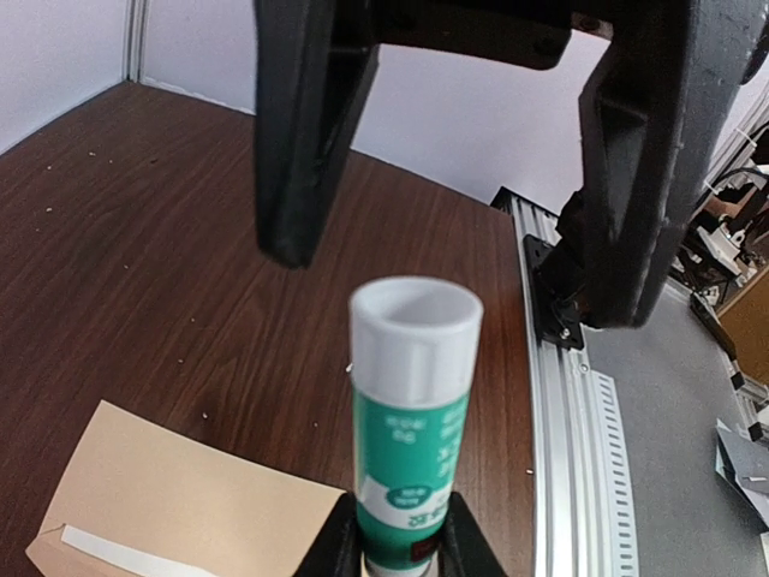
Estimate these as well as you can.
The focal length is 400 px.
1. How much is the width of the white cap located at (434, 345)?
1.8 cm
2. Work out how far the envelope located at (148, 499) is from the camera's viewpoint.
20.6 cm
